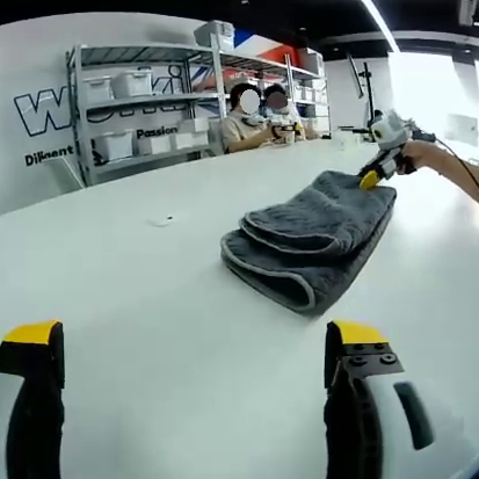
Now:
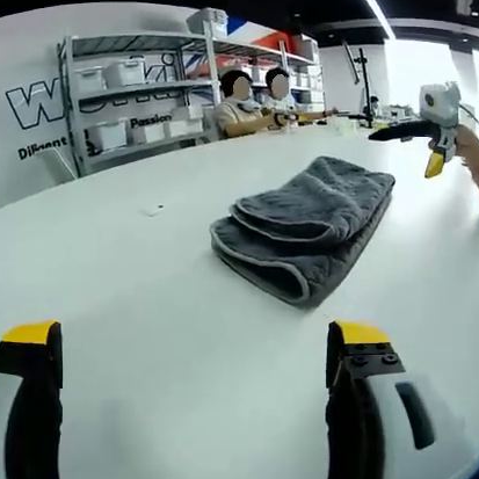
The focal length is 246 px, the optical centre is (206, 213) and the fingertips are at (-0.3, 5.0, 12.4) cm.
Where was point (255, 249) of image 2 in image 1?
[262, 260]
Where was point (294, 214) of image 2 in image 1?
[301, 228]
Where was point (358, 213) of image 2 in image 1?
[361, 227]
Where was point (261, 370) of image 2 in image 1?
[268, 374]
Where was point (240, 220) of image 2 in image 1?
[249, 233]
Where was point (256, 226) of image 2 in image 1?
[265, 239]
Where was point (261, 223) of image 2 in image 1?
[269, 236]
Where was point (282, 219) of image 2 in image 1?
[289, 233]
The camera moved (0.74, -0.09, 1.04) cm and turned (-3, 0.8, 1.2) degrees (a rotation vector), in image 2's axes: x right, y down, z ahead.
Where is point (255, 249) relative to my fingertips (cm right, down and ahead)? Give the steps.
In image 1: (262, 260)
Lens distortion: small
Corrected for the turn = (262, 260) rotated by (3, -0.8, -1.2) degrees = (259, 246)
Shift in x = 259 - 255 = 4 px, too small to triangulate
Depth by eye ~ 25.1 cm
Right of the camera ~ 5.1 cm
Down from the camera ~ 3.8 cm
Offset = (right, down, depth) - fingertips = (5.1, 3.8, 25.1) - (-0.3, 5.0, 12.4) = (5.4, -1.2, 12.7) cm
Between the fingers? no
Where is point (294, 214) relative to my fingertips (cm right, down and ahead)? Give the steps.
In image 1: (301, 228)
Lens distortion: small
Corrected for the turn = (301, 228) rotated by (3, -0.8, -1.2) degrees = (297, 213)
Shift in x = 297 - 294 = 3 px, too small to triangulate
Depth by eye ~ 28.6 cm
Right of the camera ~ 10.8 cm
Down from the camera ~ 0.1 cm
Offset = (right, down, depth) - fingertips = (10.8, 0.1, 28.6) - (-0.3, 5.0, 12.4) = (11.1, -4.9, 16.2) cm
Between the fingers? no
